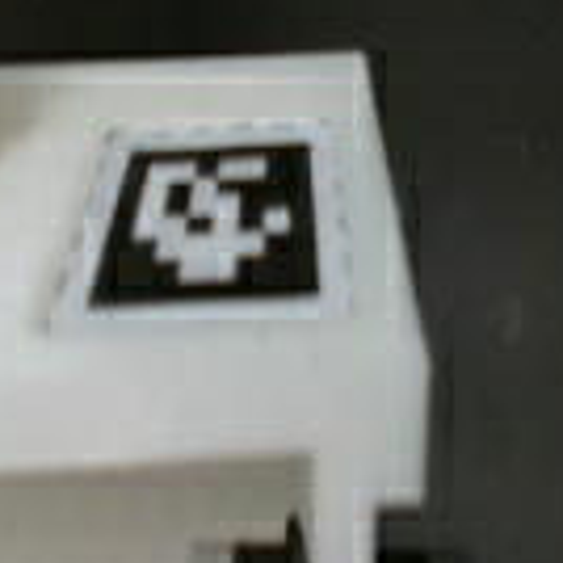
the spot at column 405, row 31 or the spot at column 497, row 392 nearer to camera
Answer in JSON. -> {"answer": "spot at column 405, row 31"}
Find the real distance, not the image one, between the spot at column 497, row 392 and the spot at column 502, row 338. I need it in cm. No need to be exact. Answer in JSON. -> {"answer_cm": 1}
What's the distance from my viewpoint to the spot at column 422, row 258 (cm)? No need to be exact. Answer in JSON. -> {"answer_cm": 16}
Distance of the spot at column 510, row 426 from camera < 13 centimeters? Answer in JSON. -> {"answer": false}
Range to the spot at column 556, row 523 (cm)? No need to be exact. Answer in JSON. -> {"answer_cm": 17}
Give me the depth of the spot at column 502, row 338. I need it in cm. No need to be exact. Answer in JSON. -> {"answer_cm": 16}
